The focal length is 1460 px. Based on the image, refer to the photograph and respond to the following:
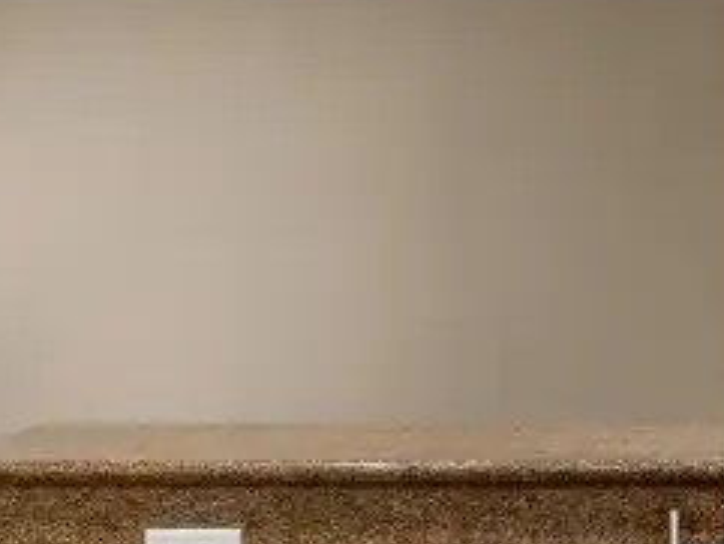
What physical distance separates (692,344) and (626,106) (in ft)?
3.72

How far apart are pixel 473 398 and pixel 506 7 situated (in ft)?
5.92

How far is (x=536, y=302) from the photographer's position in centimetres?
667

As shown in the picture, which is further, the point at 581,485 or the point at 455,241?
the point at 455,241

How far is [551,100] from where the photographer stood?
262 inches

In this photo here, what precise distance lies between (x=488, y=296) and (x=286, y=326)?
37.1 inches

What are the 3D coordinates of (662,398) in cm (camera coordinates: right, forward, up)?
(138, 660, -58)

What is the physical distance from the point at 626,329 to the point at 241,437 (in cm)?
482

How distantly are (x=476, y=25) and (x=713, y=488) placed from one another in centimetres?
519

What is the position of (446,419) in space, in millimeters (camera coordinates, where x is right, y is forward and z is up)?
(393, 6744, -680)

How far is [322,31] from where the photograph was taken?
6.78 metres

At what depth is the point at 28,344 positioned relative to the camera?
22.8 ft

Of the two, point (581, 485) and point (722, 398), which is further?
point (722, 398)

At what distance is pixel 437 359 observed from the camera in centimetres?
673

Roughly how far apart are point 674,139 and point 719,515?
5088 mm

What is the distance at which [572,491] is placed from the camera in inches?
67.7

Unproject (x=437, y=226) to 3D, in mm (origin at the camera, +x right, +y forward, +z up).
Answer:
(351, 6736, 208)

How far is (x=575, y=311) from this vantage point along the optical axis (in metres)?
6.65

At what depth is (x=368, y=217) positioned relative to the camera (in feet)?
22.2

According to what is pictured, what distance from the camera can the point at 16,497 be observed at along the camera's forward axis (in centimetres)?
179

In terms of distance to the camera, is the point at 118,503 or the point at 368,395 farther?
the point at 368,395
